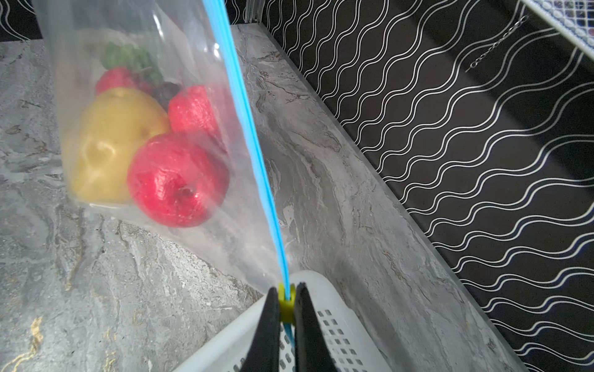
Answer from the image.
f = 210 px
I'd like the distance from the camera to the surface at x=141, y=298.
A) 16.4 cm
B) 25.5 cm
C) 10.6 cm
B
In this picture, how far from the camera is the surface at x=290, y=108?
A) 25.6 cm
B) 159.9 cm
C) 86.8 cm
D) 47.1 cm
D
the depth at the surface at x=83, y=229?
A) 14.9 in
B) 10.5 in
B
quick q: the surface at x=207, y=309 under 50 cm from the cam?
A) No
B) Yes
B
